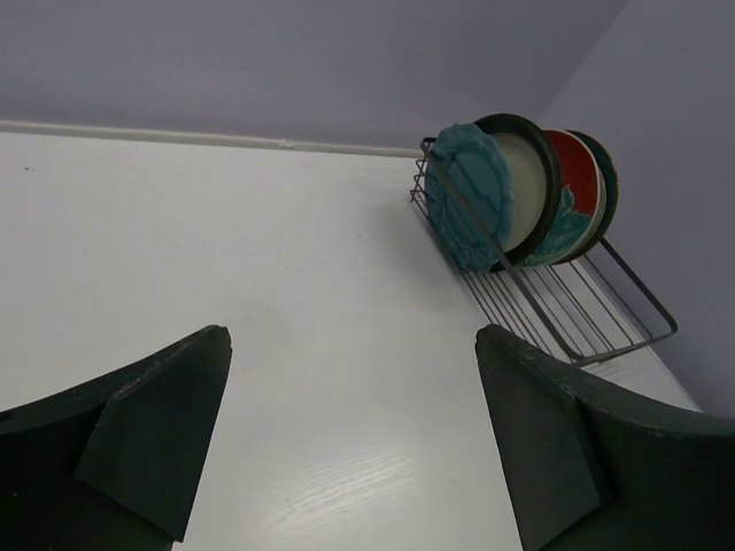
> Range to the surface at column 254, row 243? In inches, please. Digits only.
22.4
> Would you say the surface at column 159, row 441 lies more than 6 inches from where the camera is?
Nope
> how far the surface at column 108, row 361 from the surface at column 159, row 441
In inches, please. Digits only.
14.4
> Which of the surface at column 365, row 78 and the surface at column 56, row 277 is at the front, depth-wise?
surface at column 56, row 277
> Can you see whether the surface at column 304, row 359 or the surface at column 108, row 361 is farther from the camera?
surface at column 304, row 359
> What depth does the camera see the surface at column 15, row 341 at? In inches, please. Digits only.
15.4
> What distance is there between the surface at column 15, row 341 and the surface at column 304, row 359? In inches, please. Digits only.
10.3
